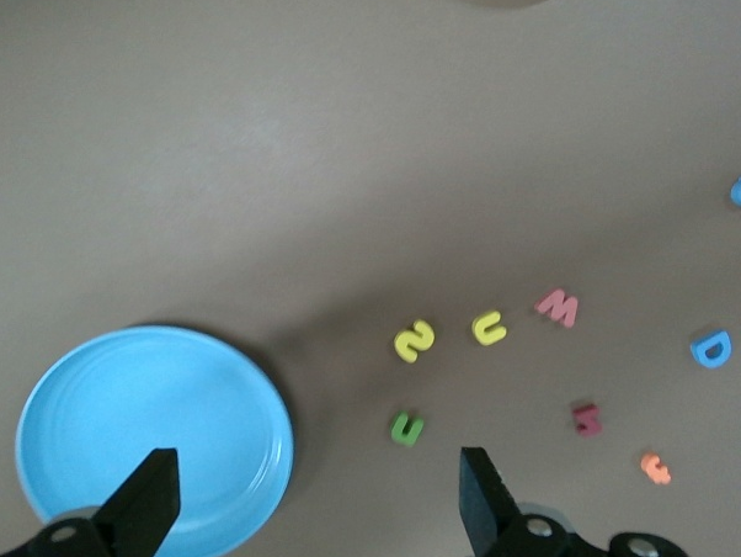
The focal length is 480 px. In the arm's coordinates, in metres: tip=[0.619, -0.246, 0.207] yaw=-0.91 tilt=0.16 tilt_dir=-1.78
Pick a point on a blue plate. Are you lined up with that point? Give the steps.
Blue plate: pixel (138, 420)
Going straight down, the gripper lands at: (309, 301)
Gap right in the picture ≈ -0.135 m
Gap up in the picture ≈ -0.086 m
Picture right, in the arm's axes = (cos(yaw), sin(yaw)) = (cos(-0.91), sin(-0.91)) = (0.614, -0.790)
Picture up, in the arm's axes = (-sin(yaw), cos(yaw)) = (0.790, 0.614)
Move = gap right × picture right + gap up × picture up = -0.135 × (0.614, -0.790) + (-0.086) × (0.790, 0.614) = (-0.151, 0.054) m
Goal = tip + move = (0.619, -0.246) + (-0.151, 0.054) = (0.468, -0.192) m
Distance to move = √((-0.151)² + 0.054²) = 0.160 m
Lined up (within 0.02 m)? 0.160 ≥ 0.02, so no
